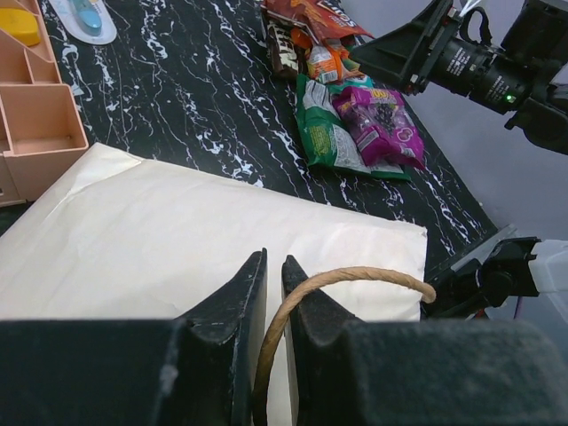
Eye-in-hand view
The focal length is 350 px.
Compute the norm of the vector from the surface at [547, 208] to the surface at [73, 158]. 83.5 centimeters
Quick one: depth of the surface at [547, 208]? 70.0 centimeters
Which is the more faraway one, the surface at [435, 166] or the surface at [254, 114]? The surface at [435, 166]
